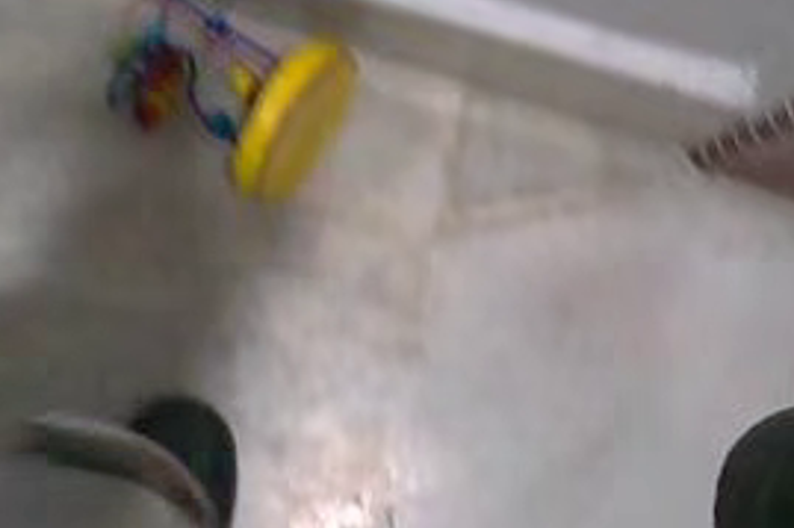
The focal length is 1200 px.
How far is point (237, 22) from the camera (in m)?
0.62
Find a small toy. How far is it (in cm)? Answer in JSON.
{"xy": [278, 110], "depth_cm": 54.5}
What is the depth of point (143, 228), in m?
0.64
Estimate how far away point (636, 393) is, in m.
0.63
